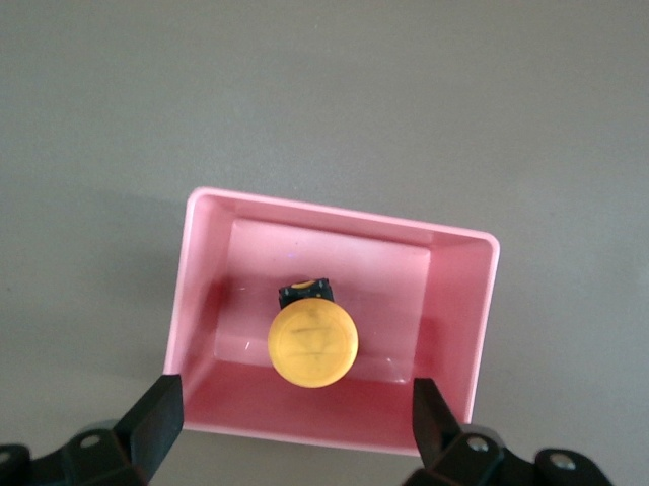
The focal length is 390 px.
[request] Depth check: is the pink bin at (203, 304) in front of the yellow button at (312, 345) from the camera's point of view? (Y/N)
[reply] N
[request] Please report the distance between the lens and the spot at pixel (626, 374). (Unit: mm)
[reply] Roughly 264 mm
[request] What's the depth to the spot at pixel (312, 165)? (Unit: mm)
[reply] Roughly 244 mm
